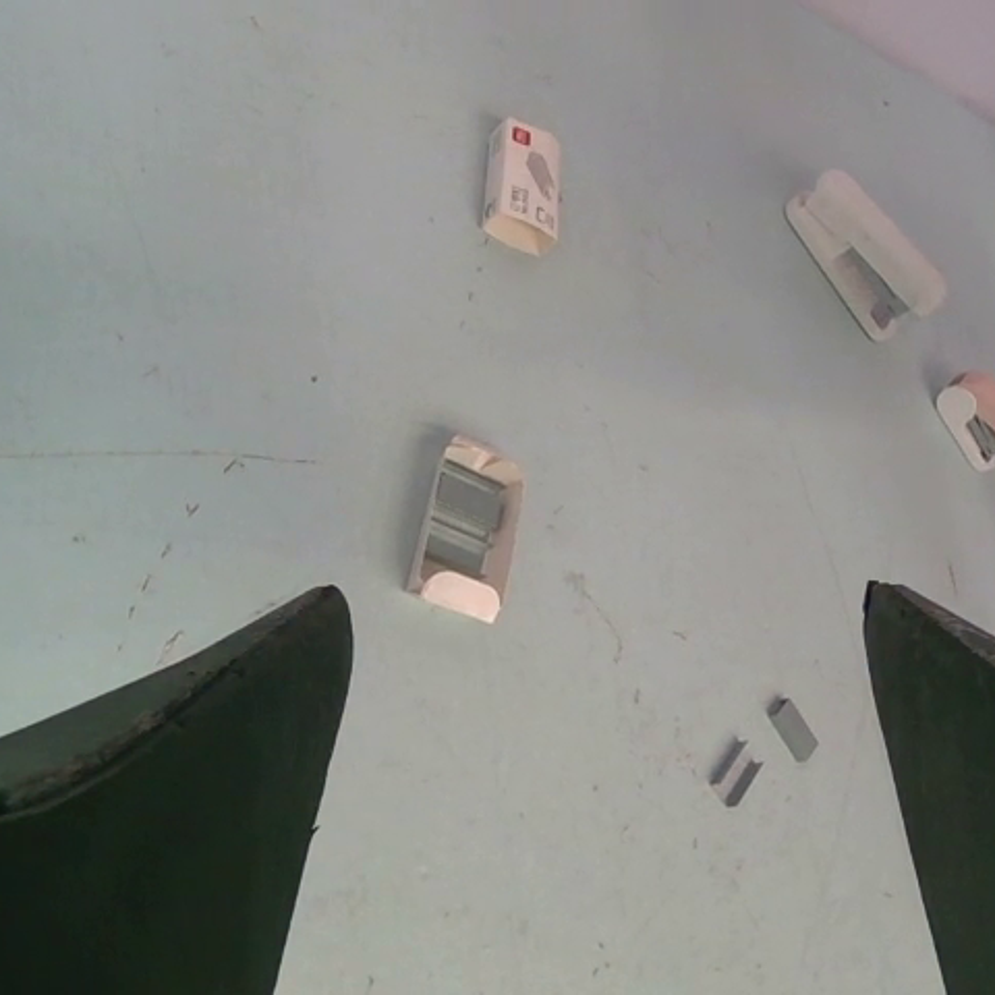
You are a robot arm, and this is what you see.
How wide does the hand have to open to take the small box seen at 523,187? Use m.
0.03
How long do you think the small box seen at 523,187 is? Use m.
0.06
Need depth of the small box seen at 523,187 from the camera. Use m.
0.38
